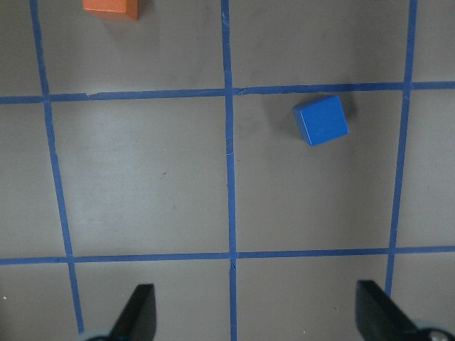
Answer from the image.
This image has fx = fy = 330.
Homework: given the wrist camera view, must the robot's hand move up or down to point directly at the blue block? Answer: up
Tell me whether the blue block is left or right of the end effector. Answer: right
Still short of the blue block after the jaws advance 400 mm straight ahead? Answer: no
